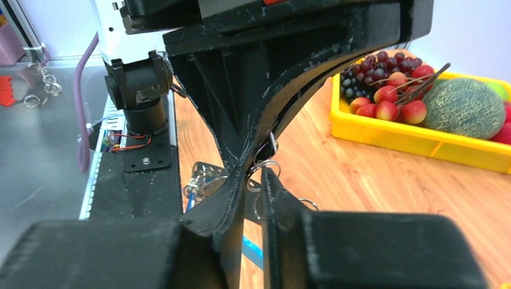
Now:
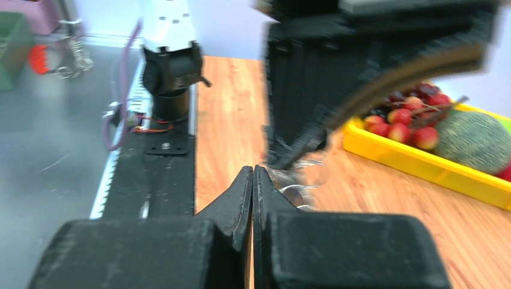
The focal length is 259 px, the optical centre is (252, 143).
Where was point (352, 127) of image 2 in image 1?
[337, 112]
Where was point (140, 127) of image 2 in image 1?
[119, 145]
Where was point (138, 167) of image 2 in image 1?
[119, 188]
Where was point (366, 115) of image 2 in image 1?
[351, 98]
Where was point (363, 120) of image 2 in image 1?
[350, 103]
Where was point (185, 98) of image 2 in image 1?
[161, 109]
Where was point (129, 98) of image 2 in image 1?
[105, 117]
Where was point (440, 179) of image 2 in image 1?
[435, 152]
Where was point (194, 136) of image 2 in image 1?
[176, 147]
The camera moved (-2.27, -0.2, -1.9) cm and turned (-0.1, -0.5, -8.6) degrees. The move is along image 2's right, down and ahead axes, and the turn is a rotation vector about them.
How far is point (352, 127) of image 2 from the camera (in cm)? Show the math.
Match in image 1: (337, 112)
Lens distortion: small
With the camera's turn undone = (337, 112) rotated by (0.1, 0.5, 8.6) degrees = (343, 125)
Shift in x = 343 − 352 = -9 px, too small to triangulate
Depth by eye ≈ 45.7 cm
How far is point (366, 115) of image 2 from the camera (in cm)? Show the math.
Match in image 1: (351, 98)
Lens distortion: small
With the camera's turn undone = (351, 98) rotated by (0.1, 0.5, 8.6) degrees = (359, 113)
Shift in x = 359 − 366 = -7 px, too small to triangulate
Depth by eye ≈ 56.1 cm
